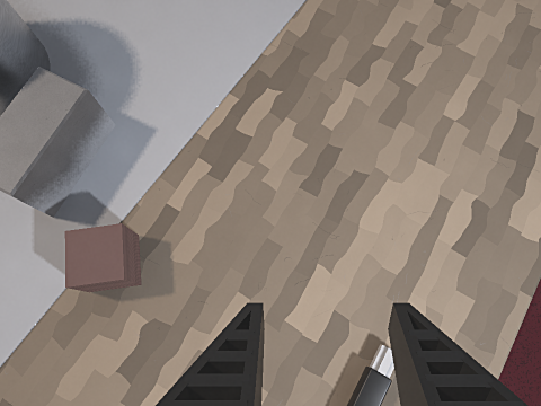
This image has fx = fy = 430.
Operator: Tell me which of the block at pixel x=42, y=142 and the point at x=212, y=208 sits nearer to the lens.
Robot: The block at pixel x=42, y=142 is in front.
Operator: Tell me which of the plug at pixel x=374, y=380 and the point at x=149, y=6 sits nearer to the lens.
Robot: The plug at pixel x=374, y=380 is in front.
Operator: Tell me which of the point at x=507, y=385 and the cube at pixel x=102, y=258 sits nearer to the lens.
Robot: The cube at pixel x=102, y=258 is in front.
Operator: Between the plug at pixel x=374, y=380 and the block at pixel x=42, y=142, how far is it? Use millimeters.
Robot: approx 234 mm
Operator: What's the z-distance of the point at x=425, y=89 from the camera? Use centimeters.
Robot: Looks like 31.4 cm.
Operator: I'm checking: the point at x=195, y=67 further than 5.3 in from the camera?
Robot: Yep
